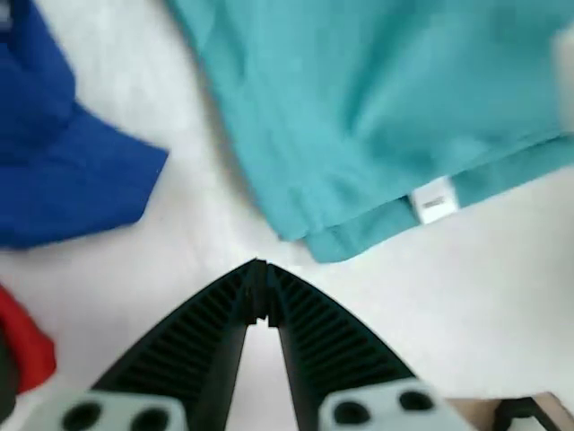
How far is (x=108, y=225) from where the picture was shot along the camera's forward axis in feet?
0.49

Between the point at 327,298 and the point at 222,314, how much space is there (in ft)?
0.09

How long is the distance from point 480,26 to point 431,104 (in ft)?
0.09

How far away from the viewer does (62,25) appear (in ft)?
0.48

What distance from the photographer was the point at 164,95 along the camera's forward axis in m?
0.15

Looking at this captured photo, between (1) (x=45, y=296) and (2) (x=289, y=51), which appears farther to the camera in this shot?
(1) (x=45, y=296)

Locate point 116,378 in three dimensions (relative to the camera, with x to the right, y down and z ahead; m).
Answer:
(-0.035, 0.033, 0.083)

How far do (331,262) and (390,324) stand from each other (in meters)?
0.04

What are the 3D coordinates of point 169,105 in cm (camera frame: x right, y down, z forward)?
(-4.5, -4.2, 15.4)

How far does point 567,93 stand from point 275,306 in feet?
0.41

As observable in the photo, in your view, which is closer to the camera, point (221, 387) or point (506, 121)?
point (221, 387)

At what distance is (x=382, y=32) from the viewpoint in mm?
140

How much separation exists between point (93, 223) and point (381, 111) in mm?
112

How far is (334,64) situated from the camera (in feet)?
0.48

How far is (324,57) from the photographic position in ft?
0.48

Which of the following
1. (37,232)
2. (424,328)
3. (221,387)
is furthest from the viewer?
(424,328)

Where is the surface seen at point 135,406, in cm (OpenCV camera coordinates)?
(-2.7, 3.4, 7.3)

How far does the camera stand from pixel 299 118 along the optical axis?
0.15 meters

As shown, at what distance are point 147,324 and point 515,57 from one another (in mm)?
182

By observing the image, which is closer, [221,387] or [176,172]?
[221,387]

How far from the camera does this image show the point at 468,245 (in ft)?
0.54

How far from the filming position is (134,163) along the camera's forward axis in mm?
151

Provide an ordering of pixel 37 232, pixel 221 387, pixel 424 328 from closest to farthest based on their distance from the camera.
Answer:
pixel 221 387, pixel 37 232, pixel 424 328
